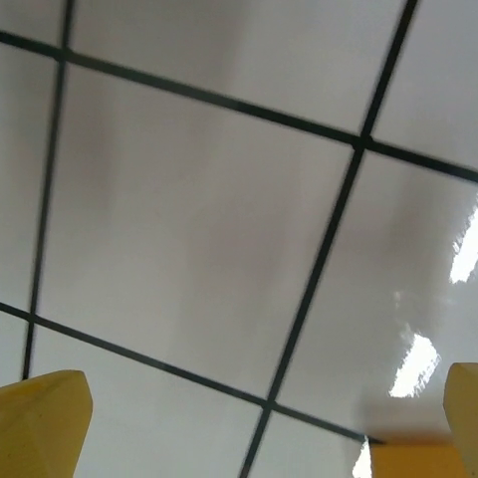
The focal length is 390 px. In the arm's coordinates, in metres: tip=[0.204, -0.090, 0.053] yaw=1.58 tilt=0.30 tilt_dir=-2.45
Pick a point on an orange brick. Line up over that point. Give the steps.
Orange brick: pixel (415, 464)
Going straight down, the gripper lands at: (289, 312)
Offset right in the image ≈ 0.043 m
Offset up in the image ≈ -0.045 m
Image right, in the arm's axes = (cos(yaw), sin(yaw)) = (cos(1.58), sin(1.58)) = (-0.009, 1.000)
Image up, in the arm's axes = (-sin(yaw), cos(yaw)) = (-1.000, -0.009)
Move = offset right × image right + offset up × image up = 0.043 × (-0.009, 1.000) + (-0.045) × (-1.000, -0.009) = (0.045, 0.043) m
Goal = tip + move = (0.204, -0.090) + (0.045, 0.043) = (0.249, -0.047) m
Length of the move = √(0.045² + 0.043²) = 0.062 m
Lined up already (within 0.02 m)? 0.062 ≥ 0.02, so no
